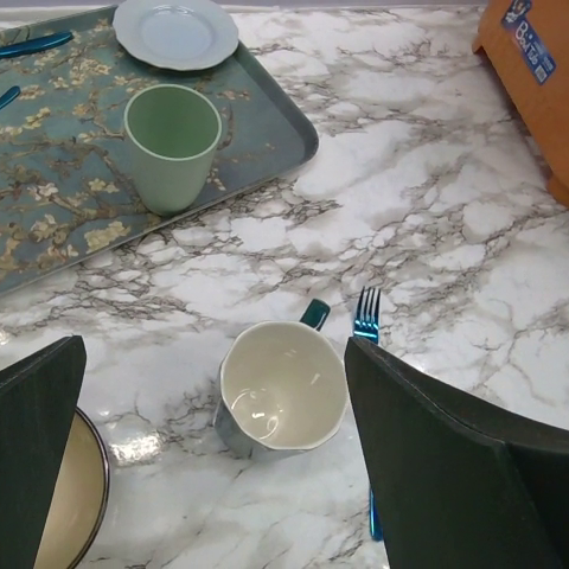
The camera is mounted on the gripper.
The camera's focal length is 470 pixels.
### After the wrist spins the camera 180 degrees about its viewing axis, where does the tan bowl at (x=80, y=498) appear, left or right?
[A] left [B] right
[B] right

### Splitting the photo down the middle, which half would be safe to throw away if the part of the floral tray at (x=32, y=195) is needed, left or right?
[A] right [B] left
[A] right

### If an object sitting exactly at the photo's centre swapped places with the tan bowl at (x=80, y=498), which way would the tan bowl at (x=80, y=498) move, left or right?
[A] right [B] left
[A] right

